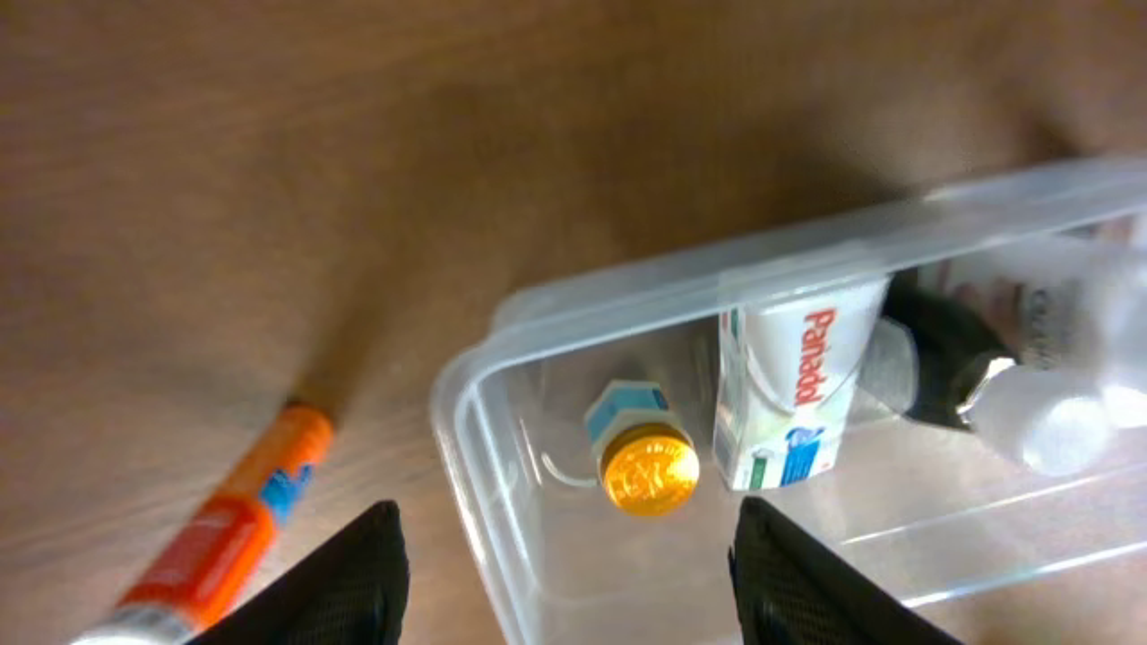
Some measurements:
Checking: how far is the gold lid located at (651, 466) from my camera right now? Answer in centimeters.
Roughly 23.1 cm from the viewpoint.
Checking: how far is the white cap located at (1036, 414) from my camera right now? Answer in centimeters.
Roughly 17.1 cm from the viewpoint.
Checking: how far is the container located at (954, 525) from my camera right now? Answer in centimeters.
Roughly 28.1 cm from the viewpoint.
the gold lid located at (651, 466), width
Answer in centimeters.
Roughly 3.9 cm.
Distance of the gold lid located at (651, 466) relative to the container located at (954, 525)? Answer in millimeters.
Looks like 168 mm.
